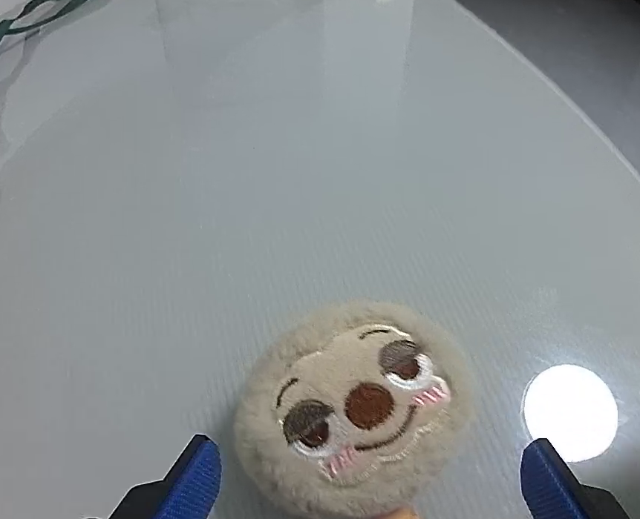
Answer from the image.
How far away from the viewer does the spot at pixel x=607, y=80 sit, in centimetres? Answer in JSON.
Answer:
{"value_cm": 178.6}
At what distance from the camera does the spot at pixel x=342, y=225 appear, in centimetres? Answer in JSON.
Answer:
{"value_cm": 21.6}
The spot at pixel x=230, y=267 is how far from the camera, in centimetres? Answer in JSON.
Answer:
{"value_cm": 20.4}
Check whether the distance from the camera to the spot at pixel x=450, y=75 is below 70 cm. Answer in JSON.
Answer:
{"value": true}
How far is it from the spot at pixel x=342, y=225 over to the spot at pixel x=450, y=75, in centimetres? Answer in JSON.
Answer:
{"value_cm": 17.0}
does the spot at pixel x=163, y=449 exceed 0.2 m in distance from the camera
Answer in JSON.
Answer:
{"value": false}
